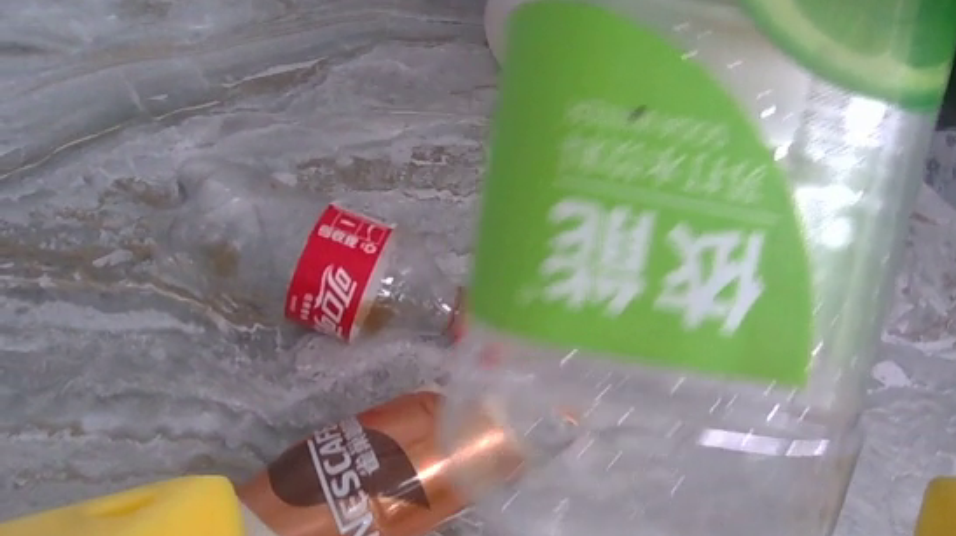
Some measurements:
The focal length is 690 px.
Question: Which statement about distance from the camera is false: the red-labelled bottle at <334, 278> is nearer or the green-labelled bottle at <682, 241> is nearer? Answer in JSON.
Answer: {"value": "the red-labelled bottle is nearer"}

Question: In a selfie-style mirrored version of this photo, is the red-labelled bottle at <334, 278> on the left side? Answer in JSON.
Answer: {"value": "no"}

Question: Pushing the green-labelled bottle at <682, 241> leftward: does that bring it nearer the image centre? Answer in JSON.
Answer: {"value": "yes"}

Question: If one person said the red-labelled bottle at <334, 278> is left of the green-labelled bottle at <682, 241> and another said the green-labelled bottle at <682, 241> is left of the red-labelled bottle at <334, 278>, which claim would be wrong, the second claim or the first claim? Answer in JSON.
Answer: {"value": "the second claim"}

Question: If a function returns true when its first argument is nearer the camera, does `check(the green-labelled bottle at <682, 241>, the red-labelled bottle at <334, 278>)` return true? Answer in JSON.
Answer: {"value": "yes"}

